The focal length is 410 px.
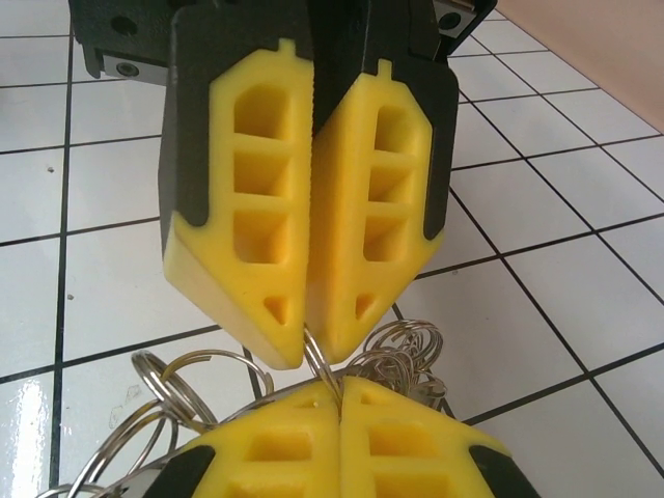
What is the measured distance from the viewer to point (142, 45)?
0.100 metres

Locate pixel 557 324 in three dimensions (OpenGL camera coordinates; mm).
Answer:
(156, -49, -280)

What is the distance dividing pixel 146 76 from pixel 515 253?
28.6 centimetres

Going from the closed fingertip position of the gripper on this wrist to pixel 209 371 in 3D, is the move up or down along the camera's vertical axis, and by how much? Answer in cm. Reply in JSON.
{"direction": "down", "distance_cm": 3.3}

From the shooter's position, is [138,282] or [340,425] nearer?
[340,425]

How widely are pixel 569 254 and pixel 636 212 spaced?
104mm

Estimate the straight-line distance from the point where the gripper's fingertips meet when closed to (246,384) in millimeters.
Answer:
151

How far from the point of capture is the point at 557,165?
0.398 meters

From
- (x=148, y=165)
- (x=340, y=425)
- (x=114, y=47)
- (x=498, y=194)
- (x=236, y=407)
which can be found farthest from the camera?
(x=498, y=194)

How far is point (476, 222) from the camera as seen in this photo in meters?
0.335

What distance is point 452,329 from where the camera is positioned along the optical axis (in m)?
0.268

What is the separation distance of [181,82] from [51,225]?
10.67 inches

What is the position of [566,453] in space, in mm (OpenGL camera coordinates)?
(131, -112, -226)

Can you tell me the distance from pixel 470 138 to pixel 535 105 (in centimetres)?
12.4

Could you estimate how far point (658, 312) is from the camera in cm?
29.6

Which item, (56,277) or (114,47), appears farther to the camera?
(56,277)

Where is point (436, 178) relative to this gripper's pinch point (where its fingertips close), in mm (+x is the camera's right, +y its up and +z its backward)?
(23, 52, -3)

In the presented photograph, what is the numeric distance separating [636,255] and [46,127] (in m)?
0.505

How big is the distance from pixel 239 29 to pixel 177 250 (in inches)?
1.66

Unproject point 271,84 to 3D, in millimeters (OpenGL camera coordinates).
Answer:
(-11, 32, -78)

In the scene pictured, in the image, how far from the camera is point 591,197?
37.2cm

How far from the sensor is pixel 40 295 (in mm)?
249

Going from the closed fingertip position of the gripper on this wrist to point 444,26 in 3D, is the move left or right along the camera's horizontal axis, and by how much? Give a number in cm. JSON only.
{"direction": "right", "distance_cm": 3.0}

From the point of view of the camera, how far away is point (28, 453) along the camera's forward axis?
19.6cm

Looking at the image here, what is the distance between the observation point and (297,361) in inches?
3.30

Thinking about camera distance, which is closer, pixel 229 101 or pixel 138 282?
pixel 229 101

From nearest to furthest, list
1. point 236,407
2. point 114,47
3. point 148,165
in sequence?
point 114,47, point 236,407, point 148,165
